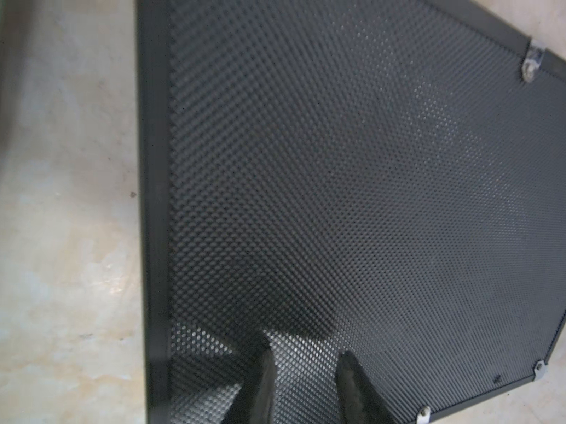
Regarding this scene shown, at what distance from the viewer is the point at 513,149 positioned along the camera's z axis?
11.4 centimetres

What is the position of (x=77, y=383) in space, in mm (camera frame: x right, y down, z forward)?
(-107, 84, 128)

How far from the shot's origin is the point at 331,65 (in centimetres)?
7.8

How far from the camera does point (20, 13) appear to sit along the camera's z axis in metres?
0.091

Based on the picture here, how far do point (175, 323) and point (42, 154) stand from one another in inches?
3.33

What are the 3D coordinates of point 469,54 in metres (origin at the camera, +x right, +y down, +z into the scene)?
(0.076, -0.060, 0.093)

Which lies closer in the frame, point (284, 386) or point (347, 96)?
point (347, 96)

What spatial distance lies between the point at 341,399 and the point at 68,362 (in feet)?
0.447

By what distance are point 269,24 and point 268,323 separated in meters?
0.101

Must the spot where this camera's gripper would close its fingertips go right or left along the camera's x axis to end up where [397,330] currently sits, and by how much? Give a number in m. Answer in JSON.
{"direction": "right", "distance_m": 0.055}

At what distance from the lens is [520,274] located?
13.9 cm

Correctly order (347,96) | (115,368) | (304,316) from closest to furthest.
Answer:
(347,96)
(304,316)
(115,368)

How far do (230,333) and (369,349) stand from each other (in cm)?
7.3

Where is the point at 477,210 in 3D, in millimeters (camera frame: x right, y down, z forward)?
(99, -1, 116)

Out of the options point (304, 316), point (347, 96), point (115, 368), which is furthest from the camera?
point (115, 368)

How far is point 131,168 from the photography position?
4.44 inches

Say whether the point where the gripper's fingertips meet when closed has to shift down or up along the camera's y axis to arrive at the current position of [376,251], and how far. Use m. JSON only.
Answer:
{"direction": "up", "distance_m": 0.036}

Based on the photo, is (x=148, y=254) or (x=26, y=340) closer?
(x=148, y=254)

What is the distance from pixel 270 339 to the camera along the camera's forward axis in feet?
0.337

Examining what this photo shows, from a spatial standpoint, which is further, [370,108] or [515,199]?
[515,199]

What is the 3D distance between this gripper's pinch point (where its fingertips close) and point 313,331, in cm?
1.7

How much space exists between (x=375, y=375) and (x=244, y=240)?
10.3 cm

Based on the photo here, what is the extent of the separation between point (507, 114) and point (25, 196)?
0.215 m

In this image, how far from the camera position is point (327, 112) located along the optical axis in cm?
8.1

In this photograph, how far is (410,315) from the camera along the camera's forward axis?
12.1 centimetres

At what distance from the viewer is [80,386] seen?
5.05 inches

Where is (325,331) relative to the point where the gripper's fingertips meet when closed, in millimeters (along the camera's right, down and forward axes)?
(15, 0, 16)
